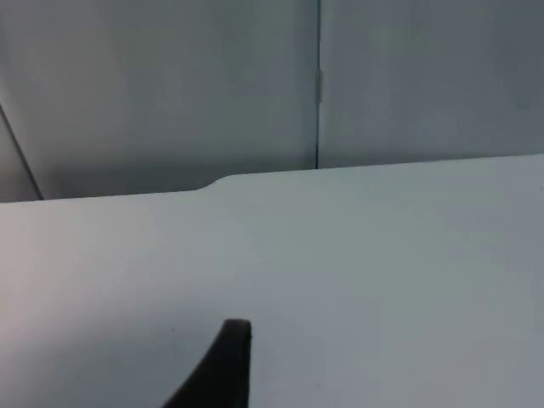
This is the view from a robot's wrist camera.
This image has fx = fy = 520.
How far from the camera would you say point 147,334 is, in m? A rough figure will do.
0.52 metres
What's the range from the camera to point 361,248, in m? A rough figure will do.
0.61 metres
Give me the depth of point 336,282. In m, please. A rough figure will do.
0.57 metres
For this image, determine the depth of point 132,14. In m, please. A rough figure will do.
0.61 metres
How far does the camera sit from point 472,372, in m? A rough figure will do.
0.48 metres
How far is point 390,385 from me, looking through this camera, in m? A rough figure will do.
0.47 metres
